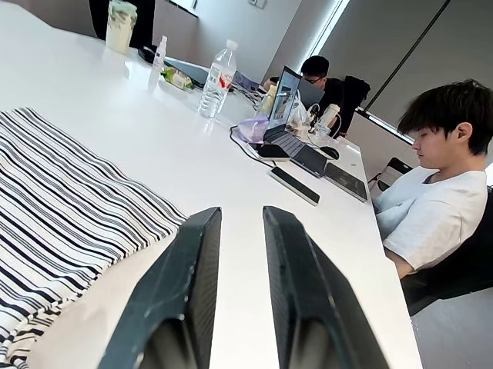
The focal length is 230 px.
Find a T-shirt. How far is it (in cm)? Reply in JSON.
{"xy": [425, 219], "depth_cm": 61.1}
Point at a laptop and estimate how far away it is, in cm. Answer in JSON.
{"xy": [302, 154], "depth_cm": 83.0}
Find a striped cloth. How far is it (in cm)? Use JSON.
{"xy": [75, 217], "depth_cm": 25.6}
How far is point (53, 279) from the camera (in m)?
0.20
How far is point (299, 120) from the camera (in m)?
0.95
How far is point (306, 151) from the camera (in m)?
0.87
